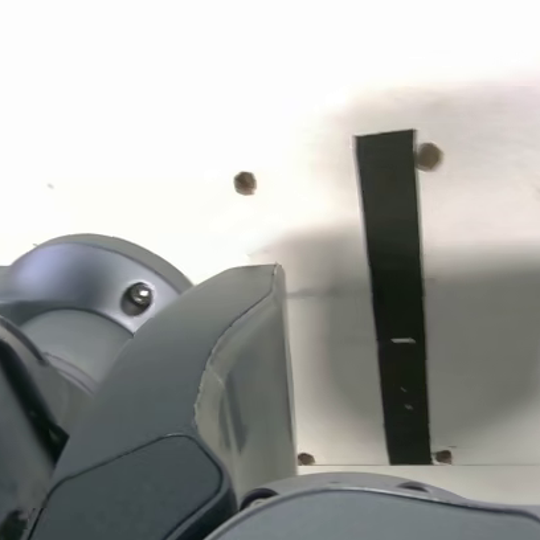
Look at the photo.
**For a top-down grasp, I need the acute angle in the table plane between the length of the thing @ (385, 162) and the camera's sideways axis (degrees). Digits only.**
79

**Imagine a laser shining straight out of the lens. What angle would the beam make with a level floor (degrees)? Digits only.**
64

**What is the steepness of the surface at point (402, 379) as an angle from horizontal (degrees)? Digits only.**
0

